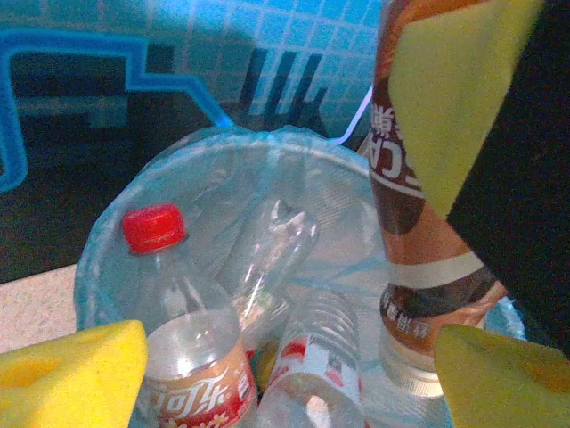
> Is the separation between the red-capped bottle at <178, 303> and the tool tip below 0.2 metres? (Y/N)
Y.
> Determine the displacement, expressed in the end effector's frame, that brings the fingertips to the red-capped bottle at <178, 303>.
Left 0.058 metres, down 0.051 metres, forward 0.071 metres.
